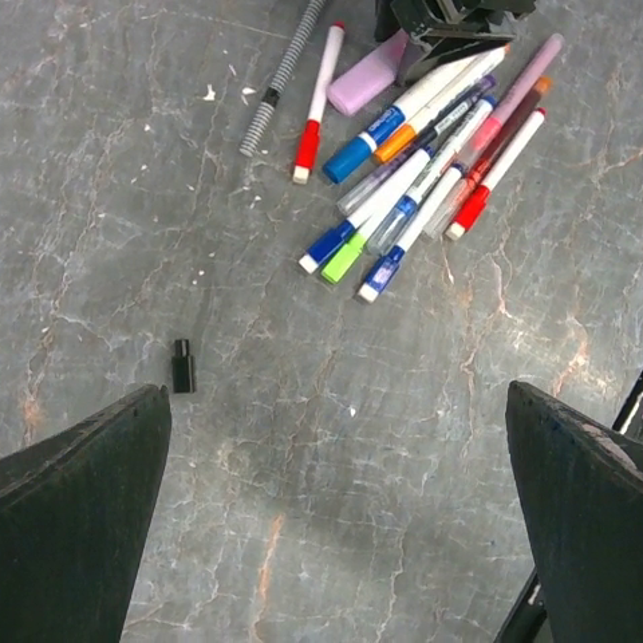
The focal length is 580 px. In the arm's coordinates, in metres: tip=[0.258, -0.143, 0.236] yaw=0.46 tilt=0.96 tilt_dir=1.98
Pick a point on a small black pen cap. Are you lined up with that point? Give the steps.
Small black pen cap: at (181, 361)
Spot straight below the gripper: (312, 380)
Offset right in the image ≈ -0.081 m
Offset up in the image ≈ 0.012 m
Image right, in the arm's axes = (cos(yaw), sin(yaw)) = (cos(0.46), sin(0.46)) = (0.896, 0.444)
Image up, in the arm's axes = (-sin(yaw), cos(yaw)) = (-0.444, 0.896)
Move = offset right · image right + offset up · image up = -0.081 · (0.896, 0.444) + 0.012 · (-0.444, 0.896) = (-0.078, -0.025) m
Goal = tip + move = (0.258, -0.143) + (-0.078, -0.025) = (0.180, -0.168) m
Distance to move = √((-0.078)² + (-0.025)²) = 0.082 m
Lined up (within 0.02 m)? 0.082 ≥ 0.02, so no
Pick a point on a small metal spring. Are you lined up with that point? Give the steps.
Small metal spring: at (264, 113)
Spot straight below the gripper: (312, 380)
Offset right in the image ≈ -0.032 m
Offset up in the image ≈ 0.176 m
Image right, in the arm's axes = (cos(yaw), sin(yaw)) = (cos(0.46), sin(0.46)) = (0.896, 0.444)
Image up, in the arm's axes = (-sin(yaw), cos(yaw)) = (-0.444, 0.896)
Move = offset right · image right + offset up · image up = -0.032 · (0.896, 0.444) + 0.176 · (-0.444, 0.896) = (-0.107, 0.143) m
Goal = tip + move = (0.258, -0.143) + (-0.107, 0.143) = (0.151, 0.000) m
Distance to move = √((-0.107)² + 0.143²) = 0.179 m
Lined up (within 0.02 m)? 0.179 ≥ 0.02, so no
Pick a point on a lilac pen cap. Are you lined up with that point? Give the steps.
Lilac pen cap: at (370, 74)
Spot straight below the gripper: (312, 380)
Offset right in the image ≈ 0.037 m
Offset up in the image ≈ 0.199 m
Image right, in the arm's axes = (cos(yaw), sin(yaw)) = (cos(0.46), sin(0.46)) = (0.896, 0.444)
Image up, in the arm's axes = (-sin(yaw), cos(yaw)) = (-0.444, 0.896)
Move = offset right · image right + offset up · image up = 0.037 · (0.896, 0.444) + 0.199 · (-0.444, 0.896) = (-0.055, 0.195) m
Goal = tip + move = (0.258, -0.143) + (-0.055, 0.195) = (0.203, 0.052) m
Distance to move = √((-0.055)² + 0.195²) = 0.203 m
Lined up (within 0.02 m)? 0.203 ≥ 0.02, so no
